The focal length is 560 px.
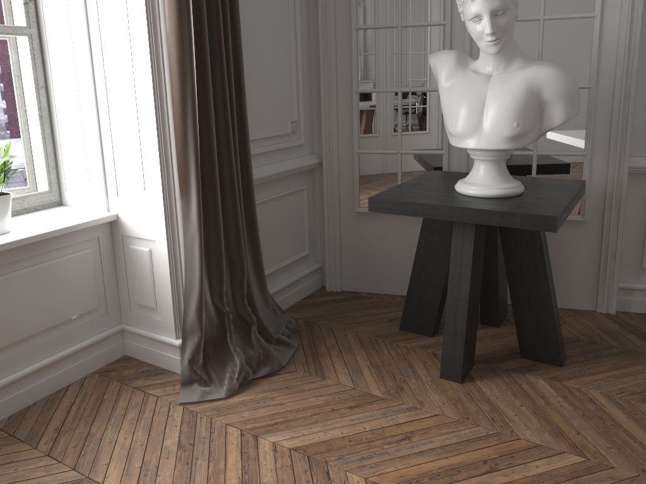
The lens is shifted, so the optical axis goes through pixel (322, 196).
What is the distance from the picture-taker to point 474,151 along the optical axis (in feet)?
7.64

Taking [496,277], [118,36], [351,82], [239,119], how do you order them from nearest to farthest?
[118,36]
[239,119]
[496,277]
[351,82]

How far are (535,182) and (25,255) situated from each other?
2202 millimetres

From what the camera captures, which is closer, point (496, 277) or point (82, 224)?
point (82, 224)

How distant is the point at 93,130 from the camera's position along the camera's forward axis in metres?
2.43

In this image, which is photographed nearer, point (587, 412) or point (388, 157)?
point (587, 412)

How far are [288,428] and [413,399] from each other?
51 cm

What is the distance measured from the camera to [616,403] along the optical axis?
2.13 metres

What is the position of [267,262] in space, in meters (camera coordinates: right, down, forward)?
(-0.29, 0.35, 2.95)

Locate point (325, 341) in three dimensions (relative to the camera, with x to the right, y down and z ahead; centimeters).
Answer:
(1, 70, 270)

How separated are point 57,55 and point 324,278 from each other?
6.19ft

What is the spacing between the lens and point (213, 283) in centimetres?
240

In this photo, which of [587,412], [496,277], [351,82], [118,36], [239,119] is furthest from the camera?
[351,82]

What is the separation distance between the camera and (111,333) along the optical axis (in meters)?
2.54

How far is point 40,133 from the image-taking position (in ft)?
8.27

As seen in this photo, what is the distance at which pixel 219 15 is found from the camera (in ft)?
7.40

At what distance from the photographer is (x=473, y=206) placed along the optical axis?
2153 millimetres

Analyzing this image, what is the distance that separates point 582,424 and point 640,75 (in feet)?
5.54

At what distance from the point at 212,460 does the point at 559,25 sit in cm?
245

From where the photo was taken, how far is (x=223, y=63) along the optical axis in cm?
229

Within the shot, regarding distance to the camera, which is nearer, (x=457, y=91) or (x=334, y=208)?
(x=457, y=91)

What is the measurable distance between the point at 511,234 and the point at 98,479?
5.96ft

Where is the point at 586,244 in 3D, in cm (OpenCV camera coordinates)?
(136, 25, 289)
